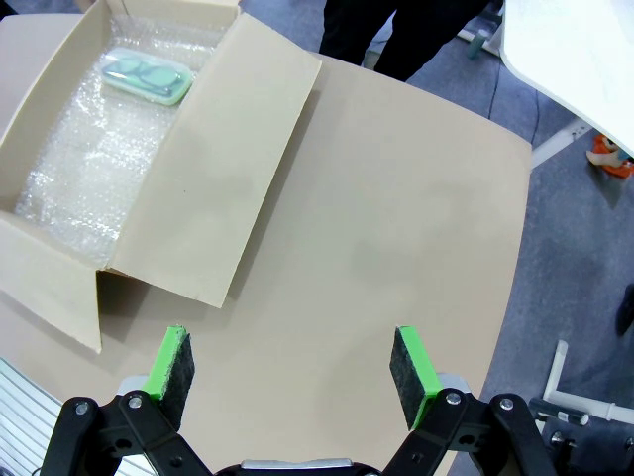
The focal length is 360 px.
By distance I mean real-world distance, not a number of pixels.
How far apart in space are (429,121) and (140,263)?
1.356 feet

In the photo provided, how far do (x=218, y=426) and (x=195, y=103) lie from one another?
0.373 metres

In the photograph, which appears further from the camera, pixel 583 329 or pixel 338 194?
pixel 583 329

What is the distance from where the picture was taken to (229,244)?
0.378m

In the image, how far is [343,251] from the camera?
1.406 feet

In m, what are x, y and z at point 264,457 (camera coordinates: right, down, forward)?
(-0.065, 0.256, 0.377)

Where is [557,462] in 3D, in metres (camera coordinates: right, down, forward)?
(1.067, 0.968, 1.120)

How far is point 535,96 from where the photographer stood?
5.076 ft

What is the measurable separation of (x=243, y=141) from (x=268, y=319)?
0.676 feet

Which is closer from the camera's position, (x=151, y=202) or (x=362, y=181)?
(x=151, y=202)

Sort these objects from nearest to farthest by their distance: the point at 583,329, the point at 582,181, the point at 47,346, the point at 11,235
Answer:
the point at 11,235 < the point at 47,346 < the point at 583,329 < the point at 582,181

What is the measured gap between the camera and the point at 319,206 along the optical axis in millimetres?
437

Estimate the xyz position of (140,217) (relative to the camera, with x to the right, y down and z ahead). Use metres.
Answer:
(-0.177, -0.027, 0.327)

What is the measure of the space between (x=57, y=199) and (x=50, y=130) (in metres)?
0.117

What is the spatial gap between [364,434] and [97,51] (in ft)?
2.223

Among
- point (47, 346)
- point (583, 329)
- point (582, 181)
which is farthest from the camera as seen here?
point (582, 181)

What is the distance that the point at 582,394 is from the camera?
1269 millimetres

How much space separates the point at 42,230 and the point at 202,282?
0.846 feet

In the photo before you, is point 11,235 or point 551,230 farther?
point 551,230

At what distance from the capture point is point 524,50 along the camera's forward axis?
535mm

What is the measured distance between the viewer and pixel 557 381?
48.79 inches

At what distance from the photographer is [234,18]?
394 millimetres

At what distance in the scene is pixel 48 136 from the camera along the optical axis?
0.409 meters
